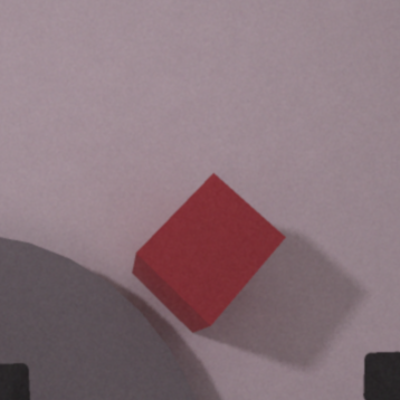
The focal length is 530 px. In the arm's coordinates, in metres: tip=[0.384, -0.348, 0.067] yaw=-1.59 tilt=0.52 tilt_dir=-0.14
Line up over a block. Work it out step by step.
Block: pixel (206, 254)
Going straight down, the gripper lands at: (157, 373)
Offset right in the picture ~ 0.018 m
Offset up in the picture ~ 0.043 m
Picture right, in the arm's axes = (cos(yaw), sin(yaw)) = (cos(-1.59), sin(-1.59)) = (-0.019, -1.000)
Picture up, in the arm's axes = (-sin(yaw), cos(yaw)) = (1.000, -0.019)
Move = offset right * picture right + offset up * picture up = 0.018 * (-0.019, -1.000) + 0.043 * (1.000, -0.019) = (0.043, -0.019) m
New position = tip + move = (0.384, -0.348) + (0.043, -0.019) = (0.427, -0.367) m
Distance to move = sqrt(0.043**2 + (-0.019)**2) = 0.047 m
Lined up to begin with (within 0.02 m)? 0.047 >= 0.02, so no
